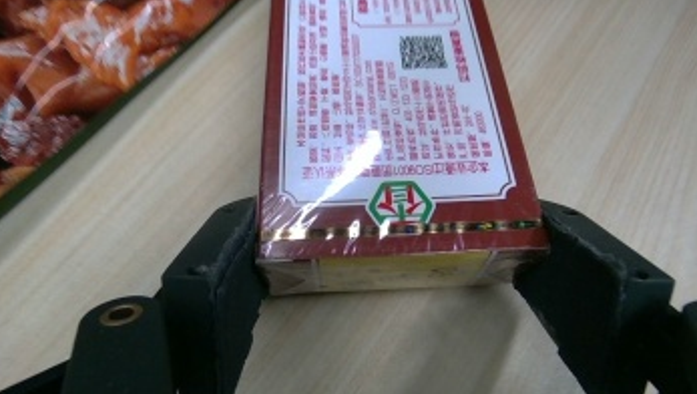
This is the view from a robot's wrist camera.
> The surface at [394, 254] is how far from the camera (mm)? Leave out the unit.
75
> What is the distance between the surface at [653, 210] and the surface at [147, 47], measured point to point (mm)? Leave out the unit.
157
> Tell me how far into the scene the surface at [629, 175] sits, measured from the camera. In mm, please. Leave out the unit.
123
